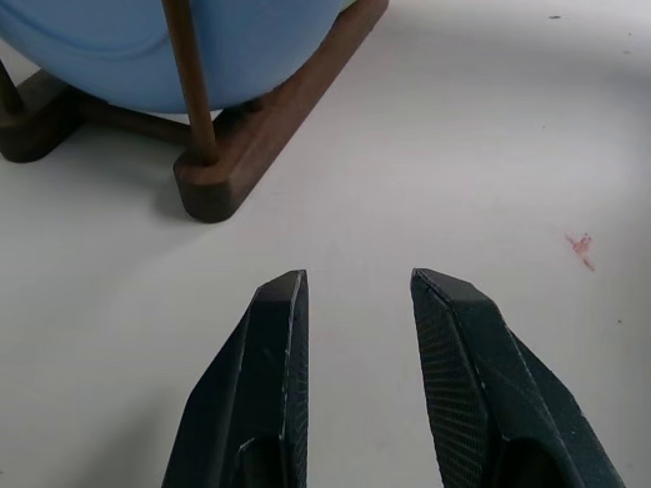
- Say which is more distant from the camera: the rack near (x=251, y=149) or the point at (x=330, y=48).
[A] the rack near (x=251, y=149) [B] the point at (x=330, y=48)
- B
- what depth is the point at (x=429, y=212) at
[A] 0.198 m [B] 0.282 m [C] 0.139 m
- A
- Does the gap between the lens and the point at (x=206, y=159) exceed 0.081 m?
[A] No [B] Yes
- B
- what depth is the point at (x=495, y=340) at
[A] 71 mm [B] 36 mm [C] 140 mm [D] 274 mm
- A
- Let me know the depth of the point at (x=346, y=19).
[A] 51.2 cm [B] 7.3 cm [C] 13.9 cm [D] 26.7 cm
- D
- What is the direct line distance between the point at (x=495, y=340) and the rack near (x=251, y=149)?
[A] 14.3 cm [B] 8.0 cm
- A
